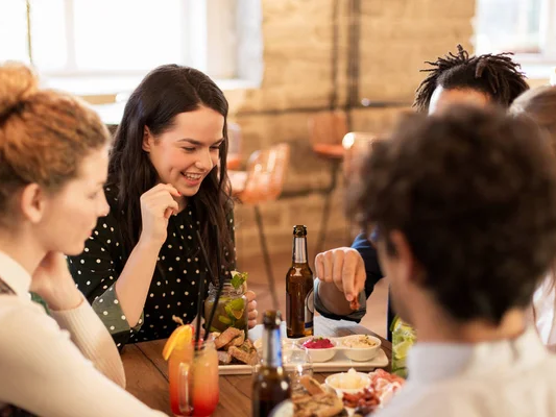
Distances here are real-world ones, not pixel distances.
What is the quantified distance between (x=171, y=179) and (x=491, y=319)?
1.40 m

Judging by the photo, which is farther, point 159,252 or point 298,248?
point 159,252

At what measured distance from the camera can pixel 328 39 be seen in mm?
5124

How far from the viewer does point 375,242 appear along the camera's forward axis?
3.16ft

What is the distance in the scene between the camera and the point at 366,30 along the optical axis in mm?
5197

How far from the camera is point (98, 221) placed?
201 cm

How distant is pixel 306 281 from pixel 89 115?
0.70 m

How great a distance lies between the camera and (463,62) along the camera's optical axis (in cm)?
211

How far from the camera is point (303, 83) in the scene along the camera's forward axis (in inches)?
202

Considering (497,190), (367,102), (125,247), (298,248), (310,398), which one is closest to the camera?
(497,190)

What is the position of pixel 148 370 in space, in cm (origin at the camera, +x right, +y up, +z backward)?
(-28, -35, -164)

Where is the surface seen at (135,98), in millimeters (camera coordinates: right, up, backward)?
(-407, 314, -2190)

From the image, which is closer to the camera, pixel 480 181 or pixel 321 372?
pixel 480 181

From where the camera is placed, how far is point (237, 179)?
413 centimetres

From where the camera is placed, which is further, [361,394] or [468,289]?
[361,394]

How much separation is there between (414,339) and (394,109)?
4024 millimetres

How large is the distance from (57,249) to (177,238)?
0.87 m

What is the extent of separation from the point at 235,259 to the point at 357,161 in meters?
1.40

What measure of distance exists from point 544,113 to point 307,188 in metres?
3.85

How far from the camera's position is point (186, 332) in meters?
1.49

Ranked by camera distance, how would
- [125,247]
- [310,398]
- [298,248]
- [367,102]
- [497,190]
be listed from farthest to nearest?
1. [367,102]
2. [125,247]
3. [298,248]
4. [310,398]
5. [497,190]

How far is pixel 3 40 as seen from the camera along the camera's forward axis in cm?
467

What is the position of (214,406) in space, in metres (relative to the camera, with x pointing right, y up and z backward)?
(-0.12, -0.37, -1.42)
